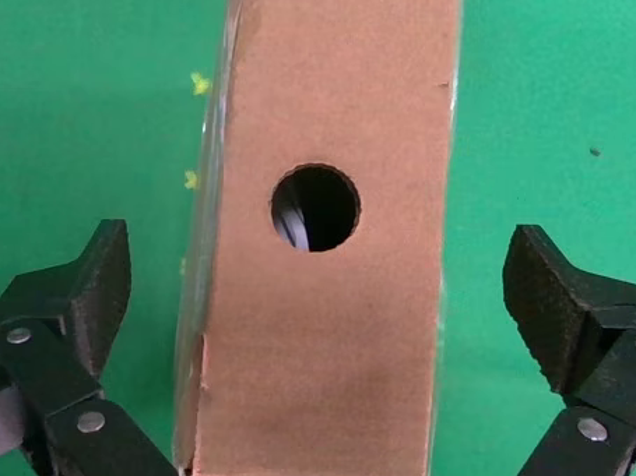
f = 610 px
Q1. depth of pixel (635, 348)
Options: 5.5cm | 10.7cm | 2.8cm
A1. 10.7cm

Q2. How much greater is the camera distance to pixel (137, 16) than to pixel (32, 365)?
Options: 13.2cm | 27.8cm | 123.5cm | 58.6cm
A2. 27.8cm

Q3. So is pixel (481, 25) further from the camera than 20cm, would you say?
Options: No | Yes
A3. Yes

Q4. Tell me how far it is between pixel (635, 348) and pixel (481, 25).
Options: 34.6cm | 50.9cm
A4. 34.6cm

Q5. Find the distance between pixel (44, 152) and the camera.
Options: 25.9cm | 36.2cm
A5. 36.2cm

